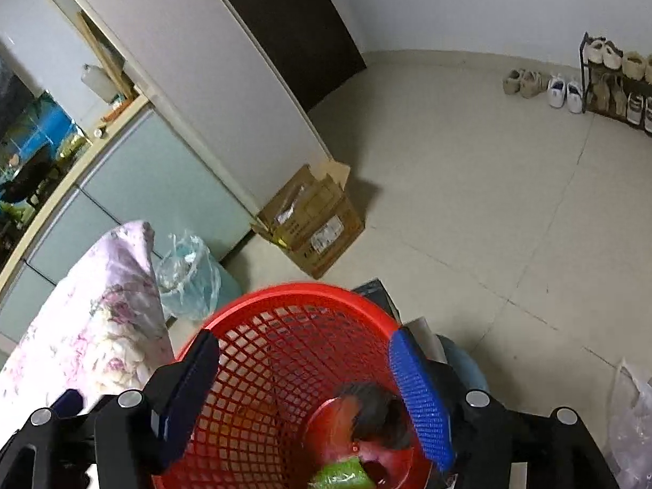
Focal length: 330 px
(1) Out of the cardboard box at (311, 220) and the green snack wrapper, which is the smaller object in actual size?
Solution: green snack wrapper
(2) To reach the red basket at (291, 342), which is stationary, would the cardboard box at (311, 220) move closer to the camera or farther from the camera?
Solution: closer
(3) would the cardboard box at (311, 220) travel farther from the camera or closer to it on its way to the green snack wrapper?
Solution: closer
